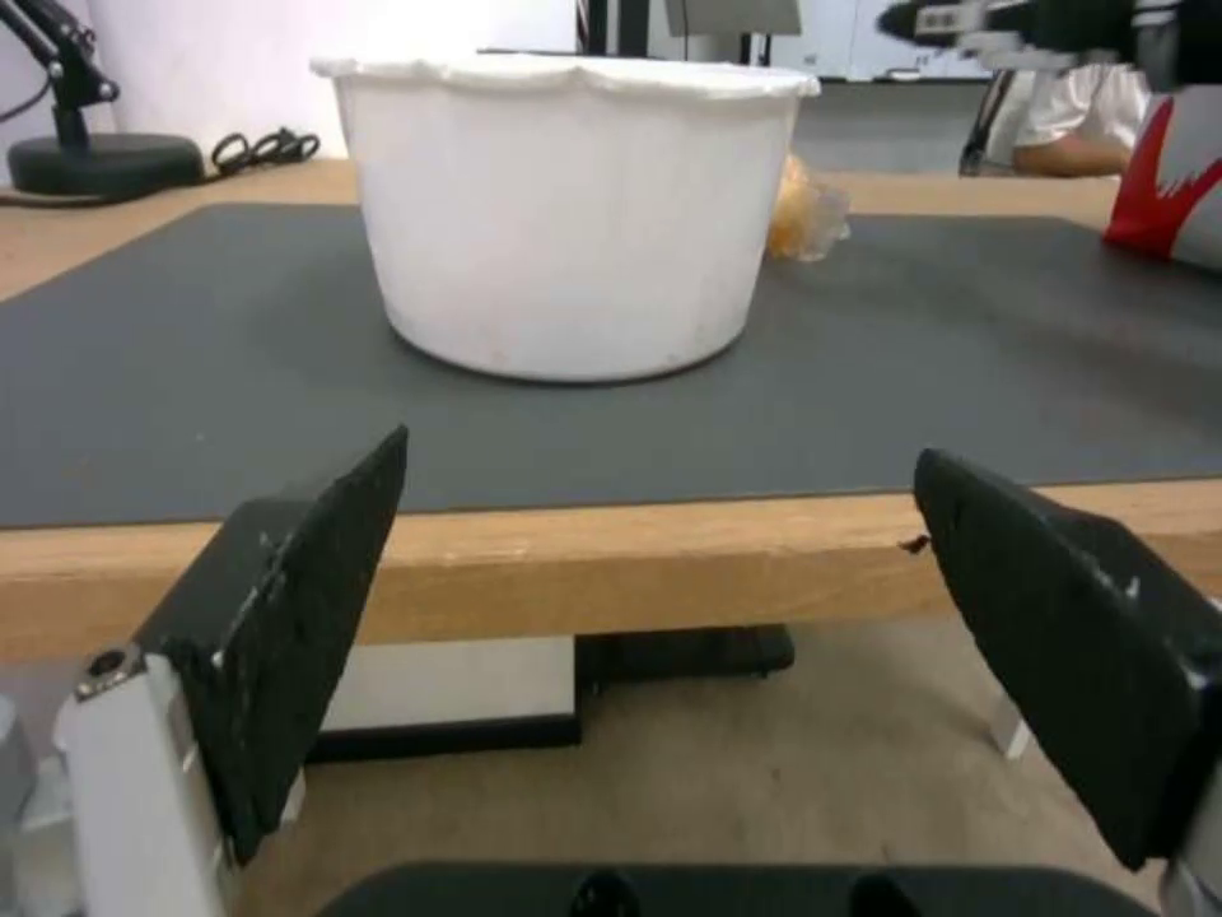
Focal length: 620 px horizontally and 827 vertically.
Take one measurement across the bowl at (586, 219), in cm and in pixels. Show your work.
Physical span ≈ 18.4 cm
Edge pixels: (362, 210), (769, 227)
Apparent span = sqrt((769 - 362)^2 + (227 - 210)^2) = 407 px
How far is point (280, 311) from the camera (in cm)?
33.5
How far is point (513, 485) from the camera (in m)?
0.22
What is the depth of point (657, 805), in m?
1.07
